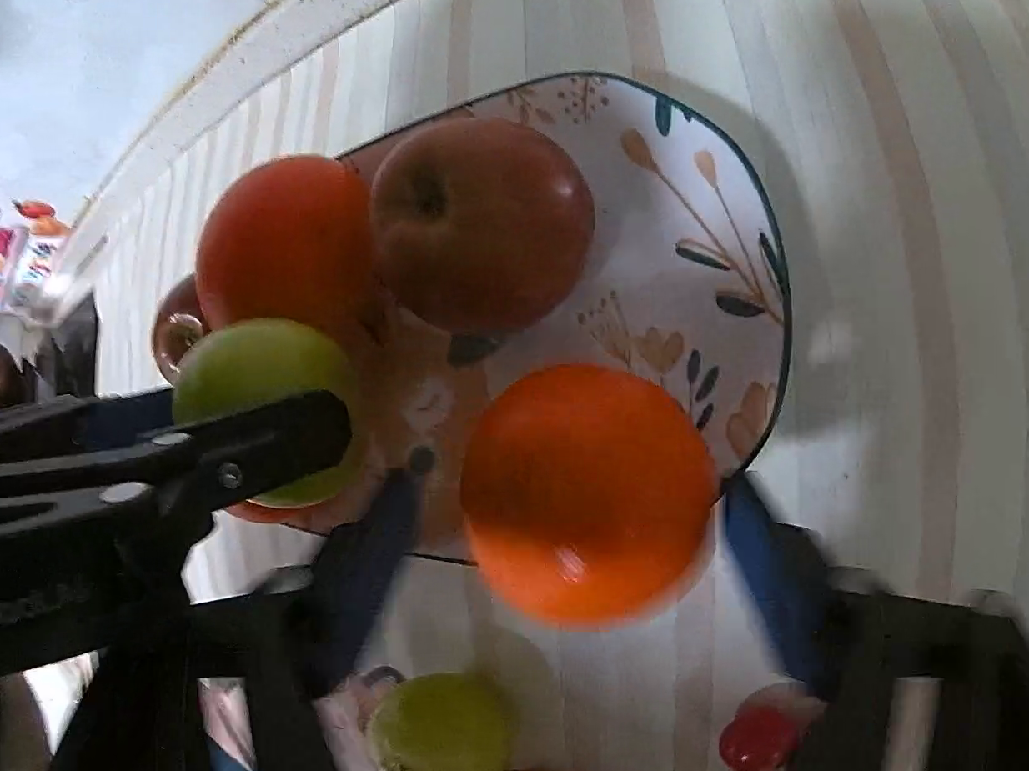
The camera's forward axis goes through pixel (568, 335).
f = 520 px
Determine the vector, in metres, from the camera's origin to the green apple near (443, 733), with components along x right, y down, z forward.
[-0.043, 0.135, 0.137]

